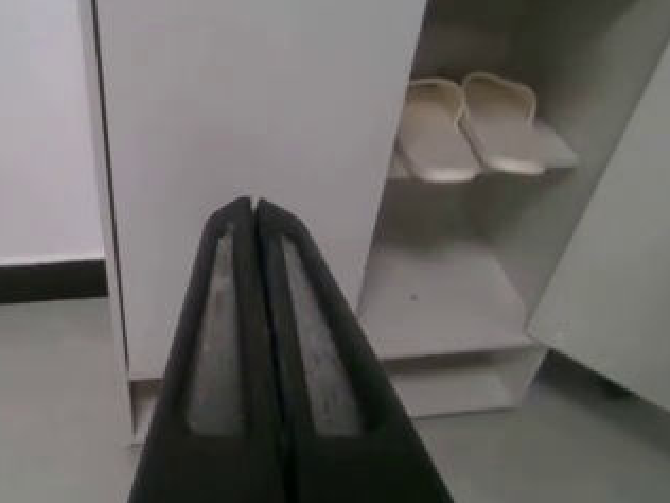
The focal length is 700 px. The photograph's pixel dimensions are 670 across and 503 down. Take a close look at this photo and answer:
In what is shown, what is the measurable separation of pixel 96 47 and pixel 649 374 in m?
0.663

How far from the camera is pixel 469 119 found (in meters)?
0.788

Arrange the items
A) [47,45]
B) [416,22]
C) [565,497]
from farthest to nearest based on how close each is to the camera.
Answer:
[565,497]
[47,45]
[416,22]

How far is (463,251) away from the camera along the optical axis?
3.179 ft

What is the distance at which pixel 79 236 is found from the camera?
91.8cm

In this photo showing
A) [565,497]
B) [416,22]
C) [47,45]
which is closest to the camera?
[416,22]

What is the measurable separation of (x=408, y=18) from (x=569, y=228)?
1.194ft

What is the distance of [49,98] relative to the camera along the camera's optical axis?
774 mm

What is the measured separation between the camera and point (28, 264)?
917 mm

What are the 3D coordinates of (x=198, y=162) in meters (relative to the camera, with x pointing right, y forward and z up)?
(-0.112, 0.558, 0.073)

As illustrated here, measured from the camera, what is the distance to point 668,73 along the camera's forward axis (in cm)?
65.2

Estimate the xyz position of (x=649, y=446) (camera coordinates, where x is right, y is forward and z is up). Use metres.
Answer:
(0.391, 0.980, -0.249)

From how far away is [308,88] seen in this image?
21.53 inches

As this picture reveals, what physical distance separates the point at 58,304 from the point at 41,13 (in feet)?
1.406

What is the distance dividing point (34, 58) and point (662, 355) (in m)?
0.744

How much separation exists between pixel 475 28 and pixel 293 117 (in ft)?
1.345

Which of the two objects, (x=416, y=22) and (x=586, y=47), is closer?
(x=416, y=22)

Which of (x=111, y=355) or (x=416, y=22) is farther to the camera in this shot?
(x=111, y=355)

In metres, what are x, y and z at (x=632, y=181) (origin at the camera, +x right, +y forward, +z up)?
(0.272, 0.718, 0.065)

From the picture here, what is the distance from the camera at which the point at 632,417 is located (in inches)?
39.77

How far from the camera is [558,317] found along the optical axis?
0.836m

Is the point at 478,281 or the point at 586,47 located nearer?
the point at 586,47

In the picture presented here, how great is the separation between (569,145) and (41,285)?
0.693 meters
